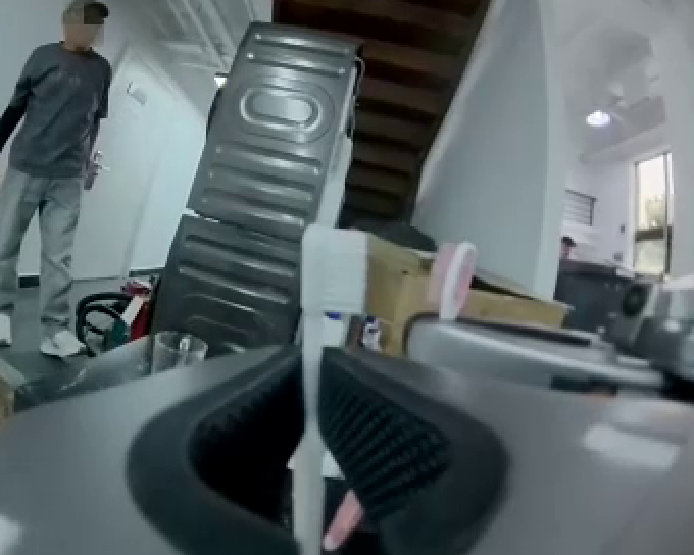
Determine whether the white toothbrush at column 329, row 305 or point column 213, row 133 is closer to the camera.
white toothbrush at column 329, row 305
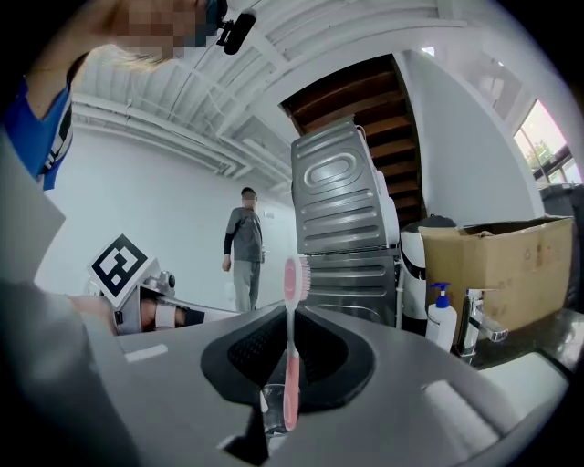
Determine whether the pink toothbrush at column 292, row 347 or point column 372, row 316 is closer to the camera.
pink toothbrush at column 292, row 347
